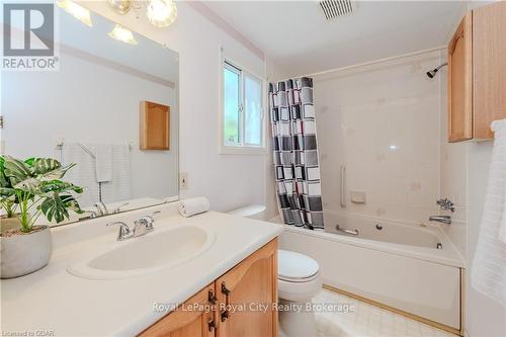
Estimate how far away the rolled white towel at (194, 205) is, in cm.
127.2
